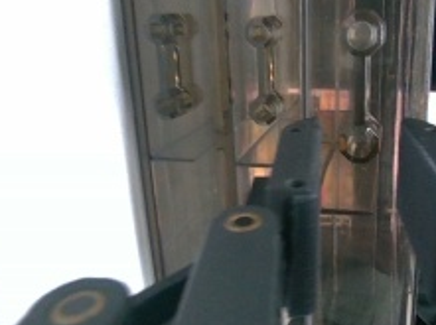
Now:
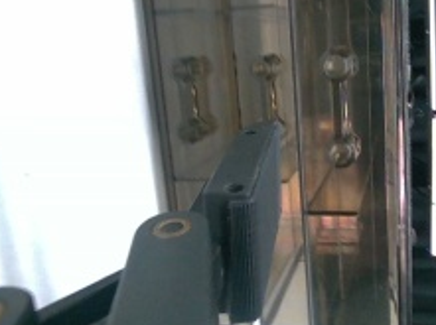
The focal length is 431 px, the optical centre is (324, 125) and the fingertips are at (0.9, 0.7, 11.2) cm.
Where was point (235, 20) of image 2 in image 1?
out of view
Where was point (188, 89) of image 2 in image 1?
[169, 53]
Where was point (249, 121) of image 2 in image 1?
[240, 94]
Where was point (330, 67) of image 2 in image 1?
[353, 37]
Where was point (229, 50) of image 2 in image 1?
[220, 8]
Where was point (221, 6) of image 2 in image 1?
out of view
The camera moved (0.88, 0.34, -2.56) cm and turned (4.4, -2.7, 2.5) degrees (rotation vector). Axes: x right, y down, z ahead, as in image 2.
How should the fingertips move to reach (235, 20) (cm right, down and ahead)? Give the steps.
In image 1: out of view, so can't triangulate
Depth ≈ 16.8 cm
Right of the camera = (x - centre x) · depth / focal length = (235 - 324) · 16.8 / 431 = -3.5 cm
Down from the camera = (y - centre y) · depth / focal length = (20 - 125) · 16.8 / 431 = -4.1 cm
Offset = (right, down, depth) - fingertips = (-3.5, -4.1, 16.8) - (0.9, 0.7, 11.2) = (-4.4, -4.8, 5.6) cm
Would closing now pinch that exact spot? no
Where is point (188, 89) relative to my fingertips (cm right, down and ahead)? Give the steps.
In image 1: (169, 53)
Lens distortion: small
Corrected for the turn = (169, 53) rotated by (-4.4, 2.7, -2.5) degrees = (191, 94)
Disparity in y = 94 - 89 = 5 px, too small to triangulate
Depth ≈ 17.6 cm
Right of the camera = (x - centre x) · depth / focal length = (188 - 324) · 17.6 / 431 = -5.6 cm
Down from the camera = (y - centre y) · depth / focal length = (89 - 125) · 17.6 / 431 = -1.5 cm
Offset = (right, down, depth) - fingertips = (-5.6, -1.5, 17.6) - (0.9, 0.7, 11.2) = (-6.5, -2.2, 6.4) cm
Would closing now pinch that exact spot? no
